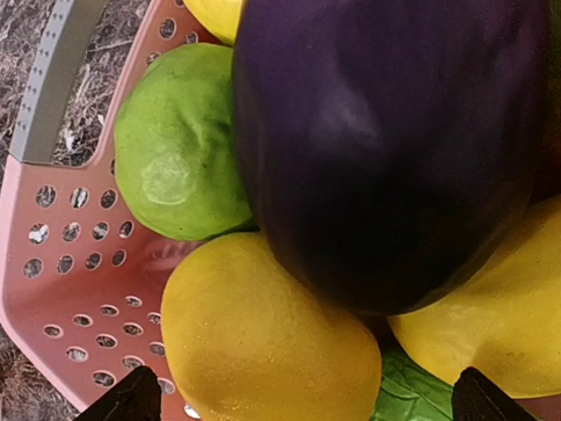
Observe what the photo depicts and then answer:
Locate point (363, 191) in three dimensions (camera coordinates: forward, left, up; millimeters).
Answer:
(66, -14, 3)

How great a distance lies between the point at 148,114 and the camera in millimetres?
114

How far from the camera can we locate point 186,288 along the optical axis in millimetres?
118

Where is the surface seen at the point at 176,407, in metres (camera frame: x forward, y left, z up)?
(0.121, 0.036, -0.067)

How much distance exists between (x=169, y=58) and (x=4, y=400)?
34.7 centimetres

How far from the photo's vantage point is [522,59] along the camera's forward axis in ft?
0.18

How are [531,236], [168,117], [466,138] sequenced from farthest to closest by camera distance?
[168,117] → [531,236] → [466,138]

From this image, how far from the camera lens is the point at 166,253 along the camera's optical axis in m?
0.19

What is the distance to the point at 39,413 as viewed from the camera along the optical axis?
25.1cm

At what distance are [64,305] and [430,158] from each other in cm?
15.0

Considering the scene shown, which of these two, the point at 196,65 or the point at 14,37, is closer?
the point at 196,65

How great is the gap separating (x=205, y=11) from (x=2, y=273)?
117 mm

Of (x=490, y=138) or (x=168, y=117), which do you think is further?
(x=168, y=117)

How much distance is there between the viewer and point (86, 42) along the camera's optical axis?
0.11 metres

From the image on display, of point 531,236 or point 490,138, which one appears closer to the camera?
point 490,138

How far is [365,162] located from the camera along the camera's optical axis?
0.06 metres

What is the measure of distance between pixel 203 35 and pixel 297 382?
0.14 metres

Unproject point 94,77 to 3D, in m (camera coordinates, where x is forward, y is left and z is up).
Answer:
(0.210, 0.112, 0.078)

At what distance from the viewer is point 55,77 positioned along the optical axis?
0.11 m

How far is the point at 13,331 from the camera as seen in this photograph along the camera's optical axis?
0.12 meters

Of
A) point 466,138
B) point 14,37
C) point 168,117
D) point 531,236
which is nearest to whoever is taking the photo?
point 466,138

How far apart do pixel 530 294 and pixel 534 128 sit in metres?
0.05

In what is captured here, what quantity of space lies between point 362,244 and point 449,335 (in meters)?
0.05
